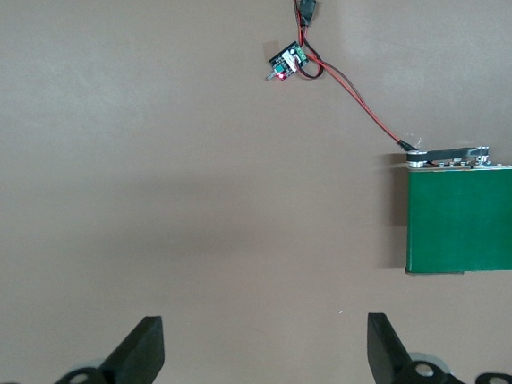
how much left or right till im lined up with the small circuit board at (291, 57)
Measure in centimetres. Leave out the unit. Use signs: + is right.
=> +1.2
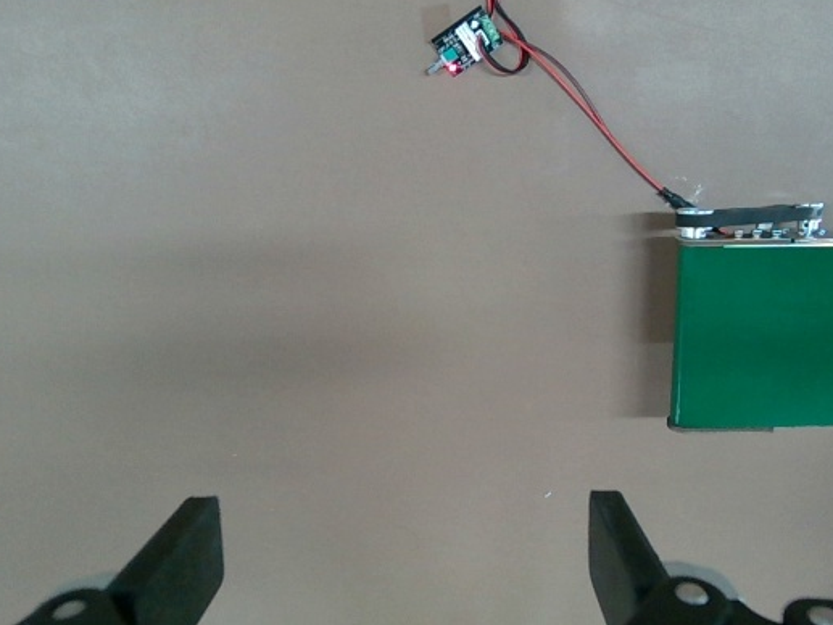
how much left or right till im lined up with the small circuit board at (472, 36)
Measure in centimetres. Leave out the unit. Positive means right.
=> +2.9
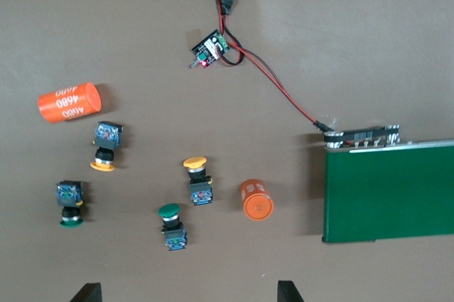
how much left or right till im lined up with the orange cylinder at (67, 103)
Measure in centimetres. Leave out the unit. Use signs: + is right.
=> -20.5
